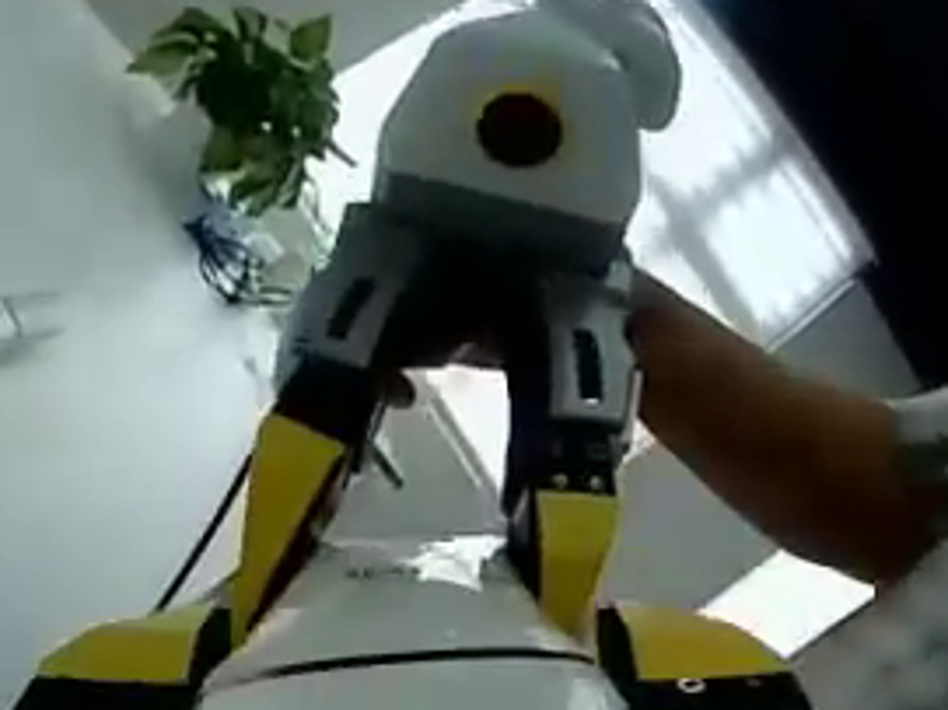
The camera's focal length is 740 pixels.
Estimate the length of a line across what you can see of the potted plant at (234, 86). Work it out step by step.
Real span ≈ 33.7 cm
Edge pixels: (234, 12), (234, 208)
Span in the image = 208 - 12 = 196 px
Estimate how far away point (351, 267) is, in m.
0.223
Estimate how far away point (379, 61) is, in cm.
265.6
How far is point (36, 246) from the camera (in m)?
0.525
